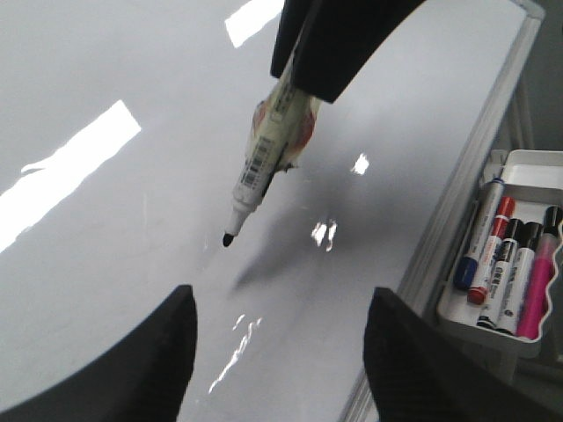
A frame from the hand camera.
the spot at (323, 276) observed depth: 25 cm
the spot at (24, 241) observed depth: 21 cm
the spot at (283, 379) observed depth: 22 cm
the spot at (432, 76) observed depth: 38 cm
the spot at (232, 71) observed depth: 30 cm
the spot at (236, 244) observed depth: 24 cm
